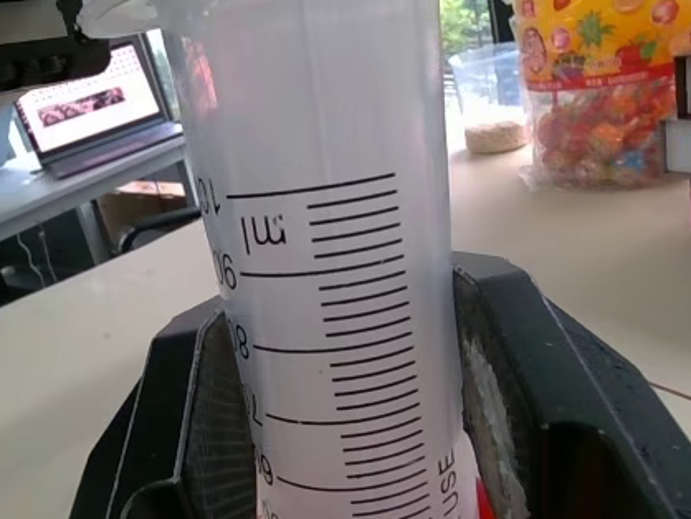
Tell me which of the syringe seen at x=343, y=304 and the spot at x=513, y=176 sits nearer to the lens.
syringe seen at x=343, y=304
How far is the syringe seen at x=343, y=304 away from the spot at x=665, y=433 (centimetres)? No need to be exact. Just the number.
4
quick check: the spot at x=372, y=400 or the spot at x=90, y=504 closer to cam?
spot at x=90, y=504
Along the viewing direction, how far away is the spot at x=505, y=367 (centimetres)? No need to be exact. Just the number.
7
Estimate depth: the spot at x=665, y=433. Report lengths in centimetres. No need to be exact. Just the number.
6
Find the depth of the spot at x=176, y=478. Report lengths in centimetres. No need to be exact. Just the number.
6
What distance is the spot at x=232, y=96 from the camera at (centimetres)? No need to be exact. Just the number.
7
